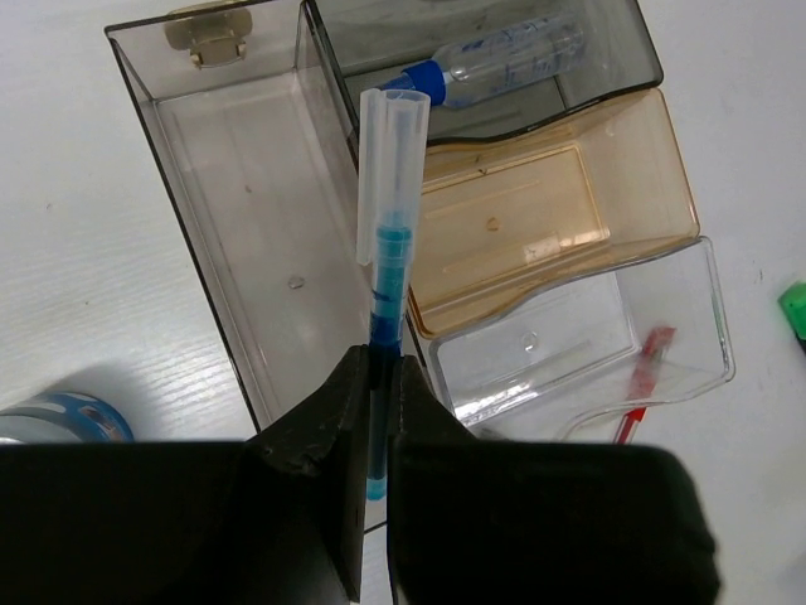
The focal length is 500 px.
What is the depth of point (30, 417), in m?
0.185
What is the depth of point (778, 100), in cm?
35.3
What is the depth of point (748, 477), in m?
0.346
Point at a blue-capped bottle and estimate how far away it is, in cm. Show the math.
Pixel: (469, 72)
Edges: (476, 39), (494, 95)
Span in pixels = √((494 - 476)² + (95 - 39)²) = 59 px
Actual span ≈ 3.0 cm
Distance = focal length · actual span / span in pixels = 500 · 3.0 / 59 = 25.4 cm
